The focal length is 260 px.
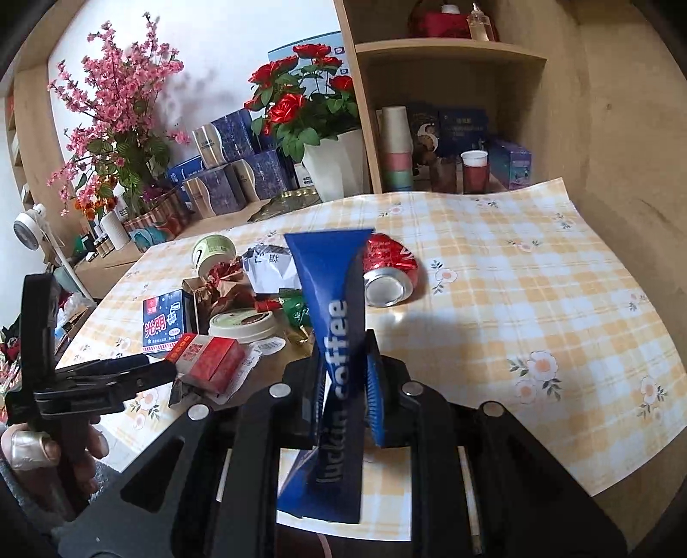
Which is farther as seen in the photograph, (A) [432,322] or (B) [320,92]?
(B) [320,92]

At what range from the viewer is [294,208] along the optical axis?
2.350 feet

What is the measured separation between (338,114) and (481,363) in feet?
1.724

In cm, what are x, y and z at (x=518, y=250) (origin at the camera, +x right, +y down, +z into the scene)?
(27.6, -3.9, 35.3)

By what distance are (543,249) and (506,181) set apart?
0.329 m

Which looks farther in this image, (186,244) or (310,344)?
(186,244)

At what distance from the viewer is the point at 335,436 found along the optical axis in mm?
84

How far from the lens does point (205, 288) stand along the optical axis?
0.347m

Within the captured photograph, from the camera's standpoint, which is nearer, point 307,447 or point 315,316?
point 307,447

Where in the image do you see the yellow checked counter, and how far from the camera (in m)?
[536, 300], 0.269 m

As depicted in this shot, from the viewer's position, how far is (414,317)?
298 mm

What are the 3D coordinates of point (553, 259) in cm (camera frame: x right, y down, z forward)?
(32.5, -2.4, 31.6)

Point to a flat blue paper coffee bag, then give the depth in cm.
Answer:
(334, 343), 9.0 cm

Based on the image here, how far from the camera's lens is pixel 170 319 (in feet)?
0.918

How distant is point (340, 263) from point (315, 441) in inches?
2.46

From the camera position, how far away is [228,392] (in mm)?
213

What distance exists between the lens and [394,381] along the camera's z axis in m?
0.084

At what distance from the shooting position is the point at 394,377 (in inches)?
3.40

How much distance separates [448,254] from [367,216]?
0.205 meters
